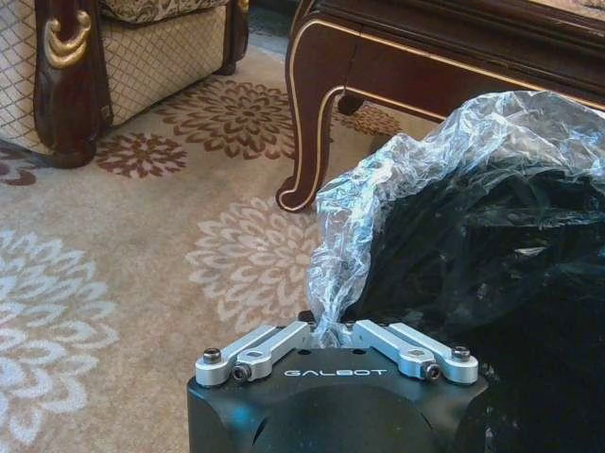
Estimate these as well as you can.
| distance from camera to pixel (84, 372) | 0.533 meters |
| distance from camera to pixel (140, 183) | 0.882 meters |
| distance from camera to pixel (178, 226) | 0.801 meters |
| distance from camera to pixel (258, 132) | 1.196 meters |
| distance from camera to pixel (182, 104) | 1.224 meters |
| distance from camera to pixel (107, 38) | 0.816 meters |
